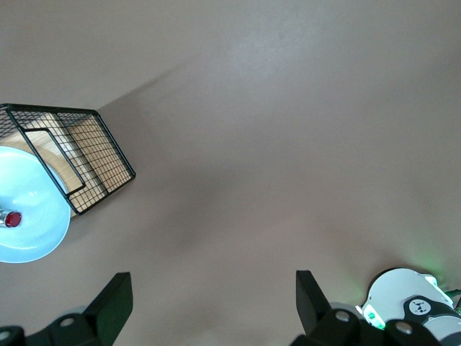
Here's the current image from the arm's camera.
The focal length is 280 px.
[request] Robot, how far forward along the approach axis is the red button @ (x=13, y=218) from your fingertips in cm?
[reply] 26.6
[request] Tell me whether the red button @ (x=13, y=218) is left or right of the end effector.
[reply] left
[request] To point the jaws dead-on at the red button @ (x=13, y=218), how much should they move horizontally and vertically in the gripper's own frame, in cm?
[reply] left: 32.7, down: 3.9
